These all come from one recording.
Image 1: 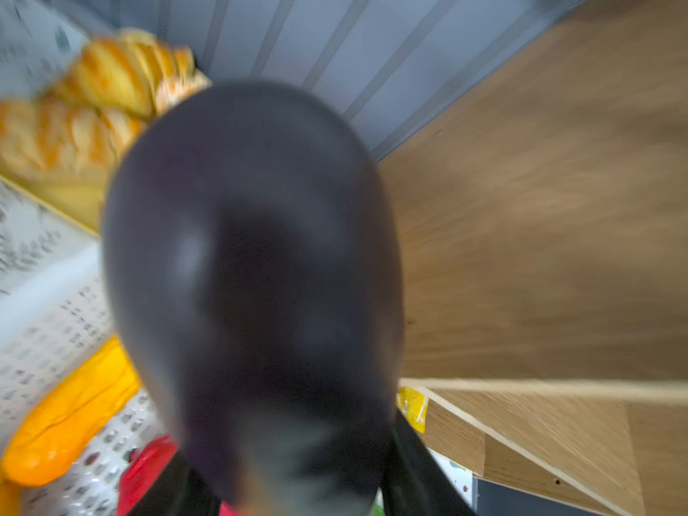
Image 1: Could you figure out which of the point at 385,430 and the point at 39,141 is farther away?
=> The point at 39,141
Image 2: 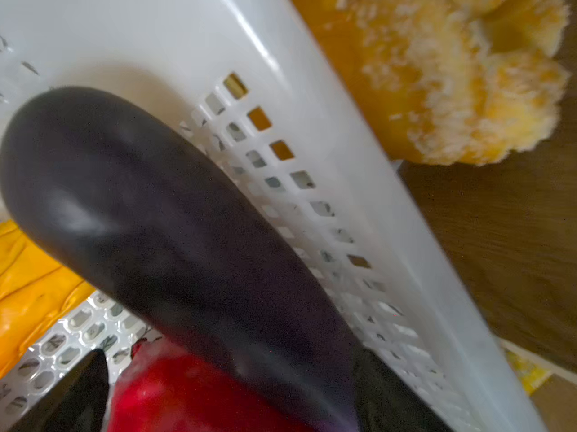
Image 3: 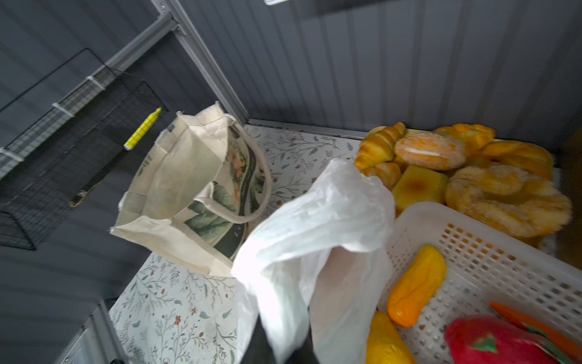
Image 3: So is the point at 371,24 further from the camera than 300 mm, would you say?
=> Yes
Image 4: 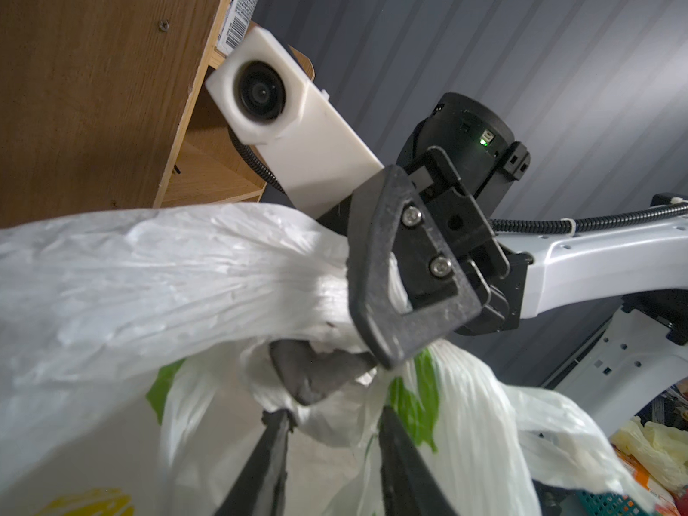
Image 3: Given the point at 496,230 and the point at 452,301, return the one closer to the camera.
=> The point at 496,230
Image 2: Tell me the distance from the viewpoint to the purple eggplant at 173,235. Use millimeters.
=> 78 mm
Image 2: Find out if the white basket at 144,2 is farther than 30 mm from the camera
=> Yes
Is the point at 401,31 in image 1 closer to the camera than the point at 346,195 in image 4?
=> No
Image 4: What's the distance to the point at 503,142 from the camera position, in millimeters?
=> 186 mm
